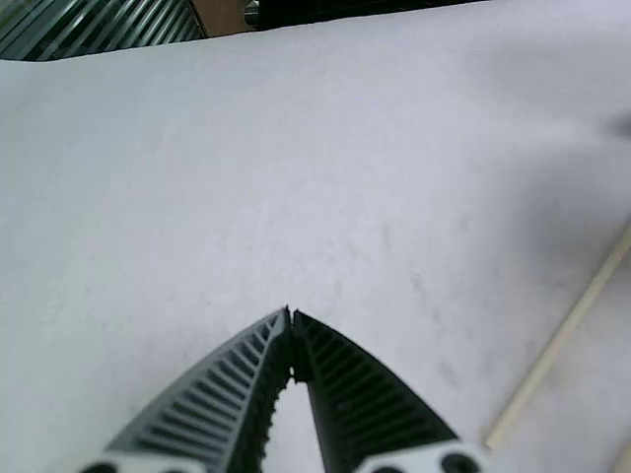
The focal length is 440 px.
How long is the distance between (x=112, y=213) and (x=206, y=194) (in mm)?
78

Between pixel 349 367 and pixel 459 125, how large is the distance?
9.83 inches

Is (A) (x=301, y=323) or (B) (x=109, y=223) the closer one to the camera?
(A) (x=301, y=323)

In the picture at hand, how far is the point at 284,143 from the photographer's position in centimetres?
34.7

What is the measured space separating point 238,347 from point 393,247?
0.536ft

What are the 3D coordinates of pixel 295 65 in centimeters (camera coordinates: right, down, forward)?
(-2.0, -16.0, 41.4)

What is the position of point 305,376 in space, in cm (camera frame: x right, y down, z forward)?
(-0.3, 3.7, 11.7)

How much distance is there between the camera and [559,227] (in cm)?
24.3

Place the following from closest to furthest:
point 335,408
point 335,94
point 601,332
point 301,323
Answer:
1. point 335,408
2. point 301,323
3. point 601,332
4. point 335,94

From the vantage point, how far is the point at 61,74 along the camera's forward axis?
524mm

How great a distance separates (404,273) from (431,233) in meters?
0.03

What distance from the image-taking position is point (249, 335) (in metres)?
0.12

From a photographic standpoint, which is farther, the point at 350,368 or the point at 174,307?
the point at 174,307

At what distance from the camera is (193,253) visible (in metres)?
0.30

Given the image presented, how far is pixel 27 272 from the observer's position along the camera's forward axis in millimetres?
328

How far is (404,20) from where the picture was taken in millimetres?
419

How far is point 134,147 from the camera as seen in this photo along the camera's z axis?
394mm

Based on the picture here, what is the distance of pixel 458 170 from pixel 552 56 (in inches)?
5.20

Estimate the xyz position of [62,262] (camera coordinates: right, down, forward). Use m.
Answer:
(-0.185, 0.018, 0.325)

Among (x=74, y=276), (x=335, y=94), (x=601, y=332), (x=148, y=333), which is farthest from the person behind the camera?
(x=335, y=94)

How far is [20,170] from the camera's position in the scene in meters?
0.42

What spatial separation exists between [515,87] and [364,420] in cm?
30.3

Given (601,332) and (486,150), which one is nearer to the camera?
(601,332)
